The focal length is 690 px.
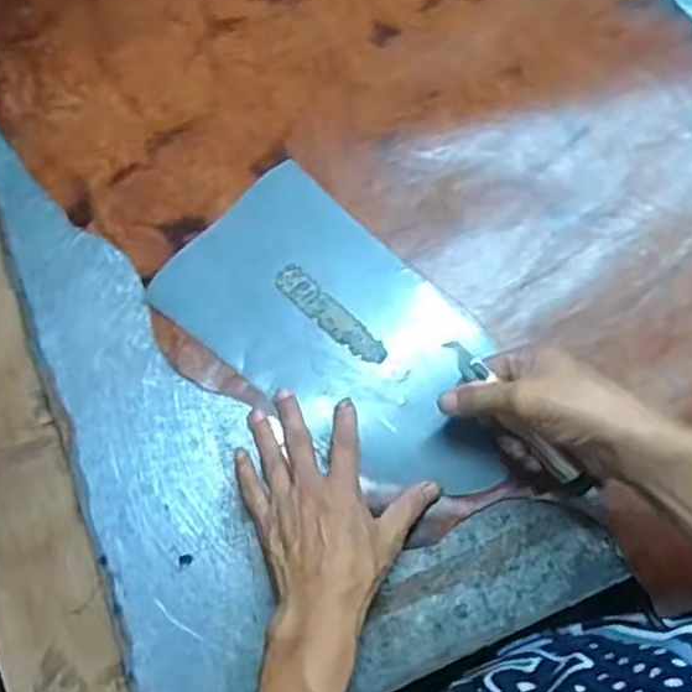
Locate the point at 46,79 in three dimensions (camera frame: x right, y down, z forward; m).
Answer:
(-0.266, -0.237, 0.616)

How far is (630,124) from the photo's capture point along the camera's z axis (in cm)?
60.3

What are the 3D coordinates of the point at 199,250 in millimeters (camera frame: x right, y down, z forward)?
(-120, -78, 570)

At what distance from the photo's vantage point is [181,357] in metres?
0.545

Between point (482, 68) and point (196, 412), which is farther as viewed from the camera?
point (482, 68)

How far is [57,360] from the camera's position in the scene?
543mm

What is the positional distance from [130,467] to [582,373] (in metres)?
0.328

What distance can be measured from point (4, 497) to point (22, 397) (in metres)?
0.077

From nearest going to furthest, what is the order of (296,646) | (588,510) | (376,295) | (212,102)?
(296,646)
(588,510)
(376,295)
(212,102)

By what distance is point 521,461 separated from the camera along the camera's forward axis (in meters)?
0.480

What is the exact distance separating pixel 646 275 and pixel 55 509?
1.621 ft

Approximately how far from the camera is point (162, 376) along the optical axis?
54.1cm

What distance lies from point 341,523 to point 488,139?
1.148 feet

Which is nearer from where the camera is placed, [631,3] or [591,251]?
[591,251]

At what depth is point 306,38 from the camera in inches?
25.04

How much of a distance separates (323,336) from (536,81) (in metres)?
0.303

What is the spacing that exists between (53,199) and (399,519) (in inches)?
15.22

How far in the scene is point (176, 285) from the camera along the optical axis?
56.2cm

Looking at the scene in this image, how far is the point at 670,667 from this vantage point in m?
0.338

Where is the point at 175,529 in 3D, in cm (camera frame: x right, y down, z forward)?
(-12.4, 13.3, 50.6)

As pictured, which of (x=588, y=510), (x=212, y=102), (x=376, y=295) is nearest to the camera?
(x=588, y=510)

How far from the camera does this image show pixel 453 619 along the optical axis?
48.4cm

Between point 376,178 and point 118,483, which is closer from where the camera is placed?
point 118,483
